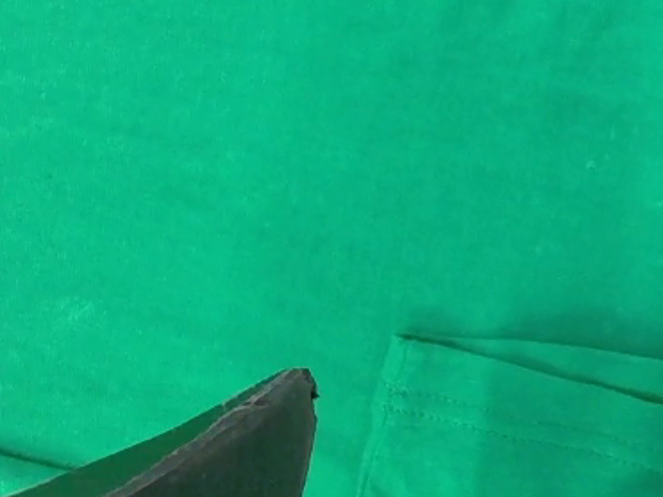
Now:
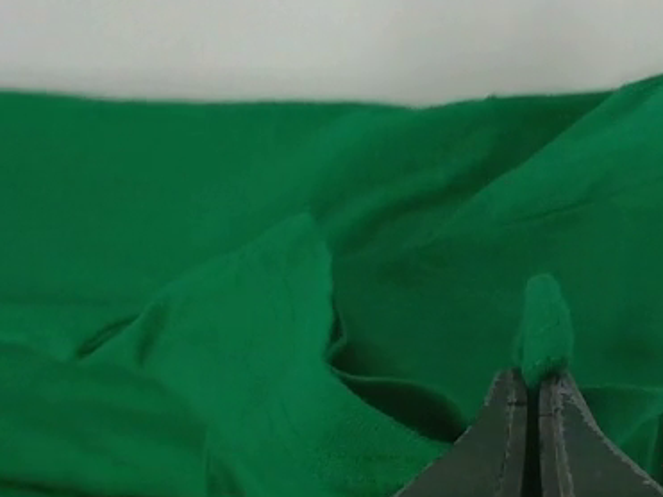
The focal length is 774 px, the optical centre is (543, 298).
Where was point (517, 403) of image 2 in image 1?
on the gripper
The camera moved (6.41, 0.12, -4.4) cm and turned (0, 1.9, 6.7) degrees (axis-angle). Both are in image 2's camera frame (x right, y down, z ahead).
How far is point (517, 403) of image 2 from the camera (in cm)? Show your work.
Match in image 1: it moves with the camera, so can't triangulate
Depth by eye ≈ 12.0 cm
